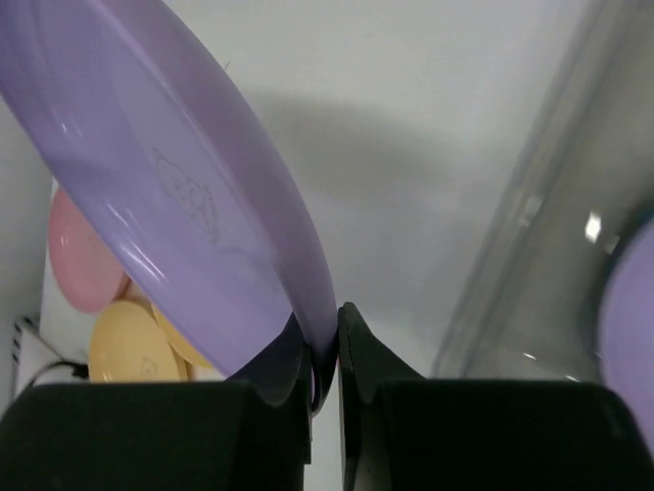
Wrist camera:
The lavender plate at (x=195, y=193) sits 6 in from the camera.
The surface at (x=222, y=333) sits 7 in from the camera.
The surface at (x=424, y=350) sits 13 in from the camera.
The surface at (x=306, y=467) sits 16 in from the camera.
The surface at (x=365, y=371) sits 3 in from the camera.
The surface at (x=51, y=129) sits 7 in from the camera.
